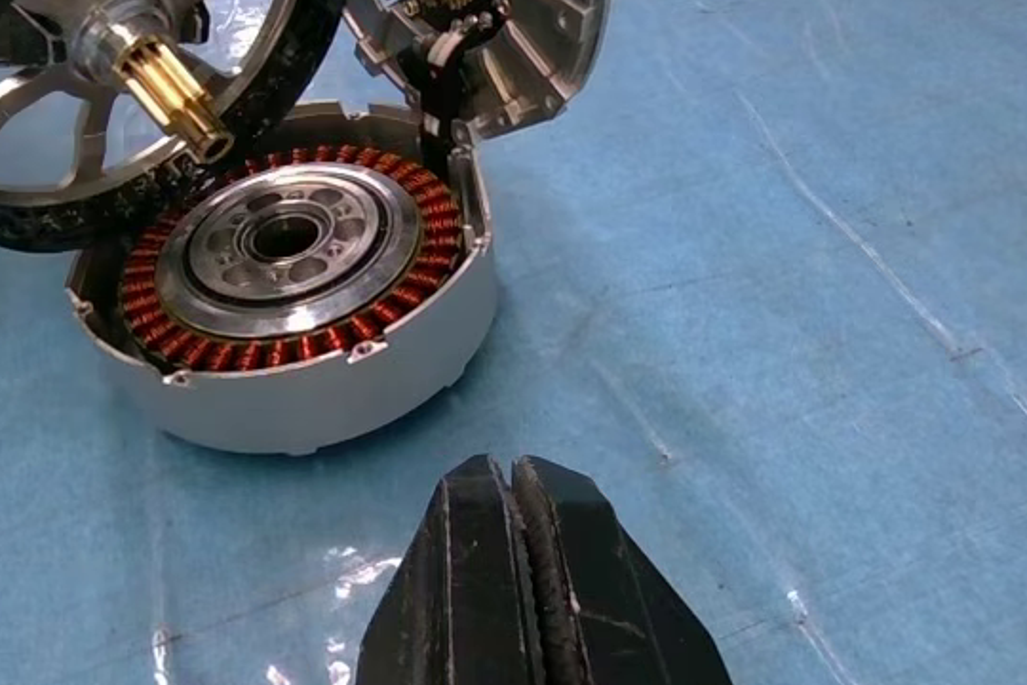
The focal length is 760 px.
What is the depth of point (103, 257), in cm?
17.2
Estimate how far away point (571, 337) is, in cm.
18.6
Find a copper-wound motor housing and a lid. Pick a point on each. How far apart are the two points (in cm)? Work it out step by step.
Copper-wound motor housing: pixel (251, 391), depth ≈ 14.5 cm
Lid: pixel (523, 71), depth ≈ 15.0 cm
Gap across the image ≈ 8.3 cm
Depth gap = 15.0 - 14.5 = 0.5 cm
Total distance = √(gap across the image² + depth gap²) = √(8.3² + 0.5²) = 8.3 cm
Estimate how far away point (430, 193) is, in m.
0.18
